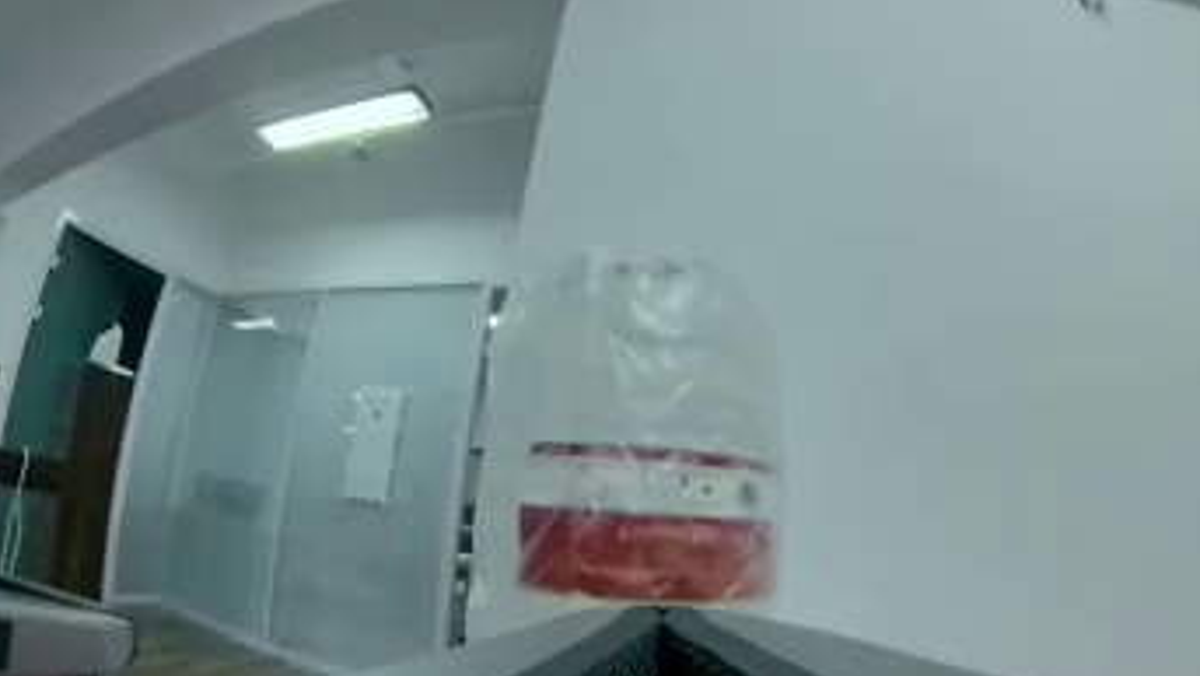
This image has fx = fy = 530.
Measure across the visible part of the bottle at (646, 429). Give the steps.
Real span ≈ 20.4 cm
Edge pixels: (502, 429), (778, 429)
Span in the image = 778 − 502 = 276 px
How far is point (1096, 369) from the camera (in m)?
0.532
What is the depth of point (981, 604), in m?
0.483
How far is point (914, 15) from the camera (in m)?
0.728
